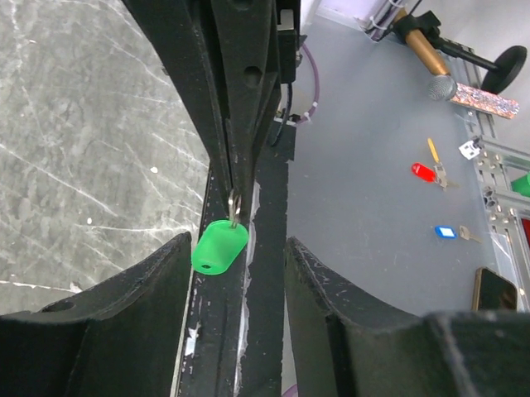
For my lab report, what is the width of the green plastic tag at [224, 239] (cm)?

2.1 cm

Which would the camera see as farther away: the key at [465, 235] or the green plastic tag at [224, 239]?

the key

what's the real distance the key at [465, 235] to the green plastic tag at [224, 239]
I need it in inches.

22.3 in

